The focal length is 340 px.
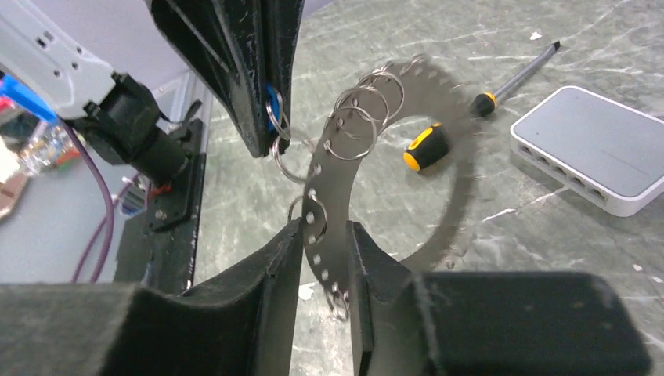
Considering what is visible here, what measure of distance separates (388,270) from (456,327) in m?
0.057

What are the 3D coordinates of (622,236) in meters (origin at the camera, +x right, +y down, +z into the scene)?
(0.193, 0.034, 0.228)

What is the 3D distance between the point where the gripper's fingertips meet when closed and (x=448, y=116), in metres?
0.081

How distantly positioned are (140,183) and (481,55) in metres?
0.499

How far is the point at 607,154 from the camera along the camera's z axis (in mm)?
240

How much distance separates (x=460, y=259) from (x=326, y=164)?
0.162m

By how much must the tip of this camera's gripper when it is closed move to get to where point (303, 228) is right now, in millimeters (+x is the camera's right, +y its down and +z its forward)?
(-10, 0, 2)

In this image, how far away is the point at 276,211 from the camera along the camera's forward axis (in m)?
0.372

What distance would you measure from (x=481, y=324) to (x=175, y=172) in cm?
49.5

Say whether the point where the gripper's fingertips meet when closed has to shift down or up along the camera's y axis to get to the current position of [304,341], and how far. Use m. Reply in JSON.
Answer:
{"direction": "down", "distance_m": 0.108}

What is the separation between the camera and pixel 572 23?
1.151 ft

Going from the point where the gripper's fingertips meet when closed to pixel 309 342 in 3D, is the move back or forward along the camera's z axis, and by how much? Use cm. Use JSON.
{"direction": "forward", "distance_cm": 12.5}

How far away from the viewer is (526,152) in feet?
0.920

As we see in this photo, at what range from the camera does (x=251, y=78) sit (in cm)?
13.5

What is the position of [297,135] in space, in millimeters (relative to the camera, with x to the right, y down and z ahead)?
(-52, -64, 428)

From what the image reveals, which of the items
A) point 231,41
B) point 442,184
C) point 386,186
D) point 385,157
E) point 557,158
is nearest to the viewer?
point 231,41

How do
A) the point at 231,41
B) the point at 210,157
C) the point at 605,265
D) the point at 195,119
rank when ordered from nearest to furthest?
the point at 231,41 → the point at 605,265 → the point at 210,157 → the point at 195,119

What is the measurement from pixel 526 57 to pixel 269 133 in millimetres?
320

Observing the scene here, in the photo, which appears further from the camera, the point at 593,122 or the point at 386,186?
the point at 386,186

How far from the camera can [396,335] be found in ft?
0.154

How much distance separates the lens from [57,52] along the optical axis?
1.084 feet

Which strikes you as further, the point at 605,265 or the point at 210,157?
the point at 210,157

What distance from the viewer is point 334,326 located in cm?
27.4

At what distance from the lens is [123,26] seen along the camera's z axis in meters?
0.600

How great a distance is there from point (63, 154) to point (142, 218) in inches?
14.15

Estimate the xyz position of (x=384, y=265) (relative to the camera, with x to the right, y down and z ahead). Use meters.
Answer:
(0.012, 0.021, 0.091)

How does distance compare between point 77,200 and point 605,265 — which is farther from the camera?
point 77,200
